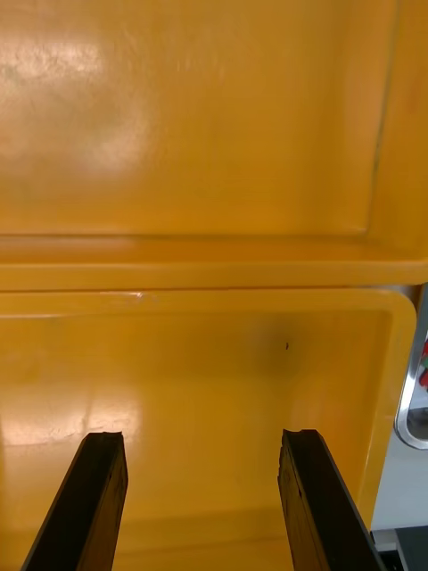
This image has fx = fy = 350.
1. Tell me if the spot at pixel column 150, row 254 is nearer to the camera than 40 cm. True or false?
true
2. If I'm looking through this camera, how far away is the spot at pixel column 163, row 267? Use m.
approximately 0.194 m
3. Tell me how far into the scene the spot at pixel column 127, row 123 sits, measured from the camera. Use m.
approximately 0.229 m
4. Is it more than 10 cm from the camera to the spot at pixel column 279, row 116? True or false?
true
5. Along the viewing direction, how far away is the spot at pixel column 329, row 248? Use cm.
approximately 23.6 cm
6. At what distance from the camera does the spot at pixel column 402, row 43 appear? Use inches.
approximately 9.2 in
